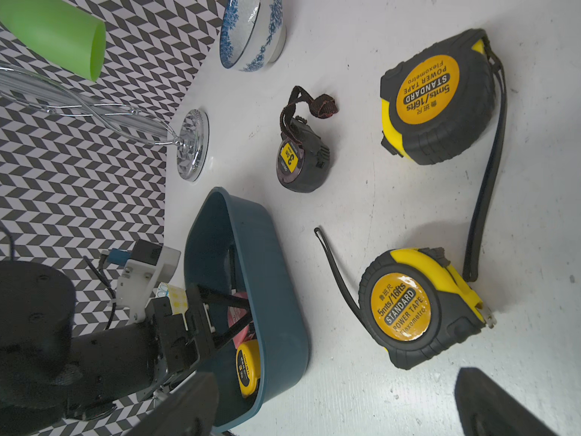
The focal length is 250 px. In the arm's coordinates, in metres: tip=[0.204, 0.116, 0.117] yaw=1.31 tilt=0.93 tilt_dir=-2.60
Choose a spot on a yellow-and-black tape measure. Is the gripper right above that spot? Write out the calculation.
Yellow-and-black tape measure: pixel (420, 308)
Going straight down, the gripper lands at: (416, 340)
Error right in the picture: about 0.004 m
Error up in the picture: about 0.018 m
Picture right, in the arm's axes = (cos(yaw), sin(yaw)) = (cos(1.31), sin(1.31)) = (0.258, 0.966)
Picture up, in the arm's axes = (-sin(yaw), cos(yaw)) = (-0.966, 0.258)
Move = error right * picture right + error up * picture up = 0.004 * (0.258, 0.966) + 0.018 * (-0.966, 0.258) = (-0.016, 0.009) m
Target = tip + move = (0.204, 0.116) + (-0.016, 0.009) = (0.188, 0.125) m
Distance to move = sqrt((-0.016)^2 + 0.009^2) = 0.018 m
Lined up (within 0.02 m)? 0.018 < 0.02, so yes
